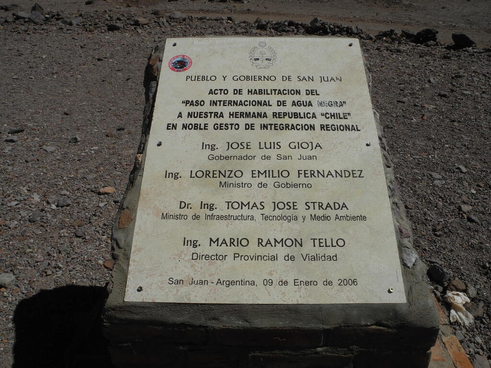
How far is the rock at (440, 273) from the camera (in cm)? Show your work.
Opposite edges: (428, 268), (448, 281)
Physical size ≈ 12.0 cm
Apparent size = √((448 - 428)² + (281 - 268)²) = 24 px
Focal length ≈ 400 px
Depth = focal length · physical size / apparent size = 400 · 12.0 / 24 = 200.0 cm
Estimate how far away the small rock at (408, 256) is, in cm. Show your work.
Opposite edges: (409, 248), (409, 268)
Physical size ≈ 5.3 cm
Apparent size = 268 - 248 = 20 px
Depth = focal length · physical size / apparent size = 400 · 5.3 / 20 = 106.0 cm
